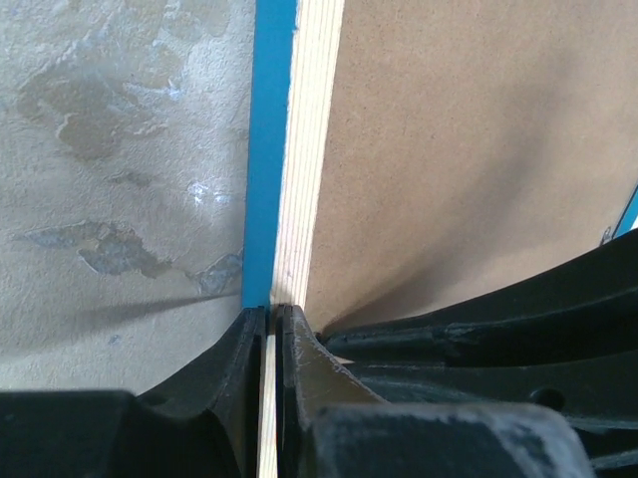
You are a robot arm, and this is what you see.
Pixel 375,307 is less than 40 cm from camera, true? yes
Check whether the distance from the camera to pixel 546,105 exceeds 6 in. yes
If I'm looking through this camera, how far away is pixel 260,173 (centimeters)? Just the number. 13.7
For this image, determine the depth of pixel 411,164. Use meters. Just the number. 0.173
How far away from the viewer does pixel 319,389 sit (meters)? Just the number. 0.077
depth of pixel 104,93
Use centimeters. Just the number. 10.3
